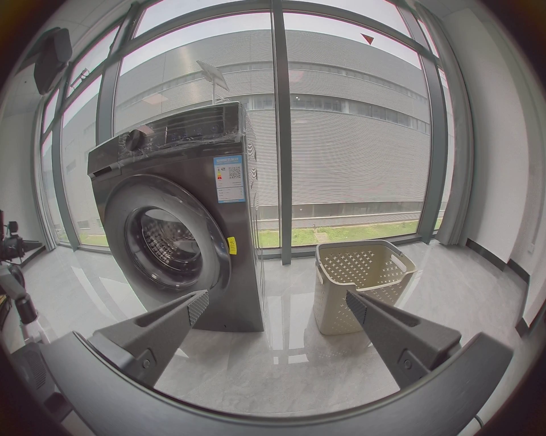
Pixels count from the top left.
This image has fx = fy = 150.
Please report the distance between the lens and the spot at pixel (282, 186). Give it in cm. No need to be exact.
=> 84 cm
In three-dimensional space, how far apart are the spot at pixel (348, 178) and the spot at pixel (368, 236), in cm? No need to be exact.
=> 56 cm
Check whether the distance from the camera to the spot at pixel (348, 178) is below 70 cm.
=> nope
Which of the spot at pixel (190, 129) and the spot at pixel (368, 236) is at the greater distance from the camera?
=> the spot at pixel (368, 236)
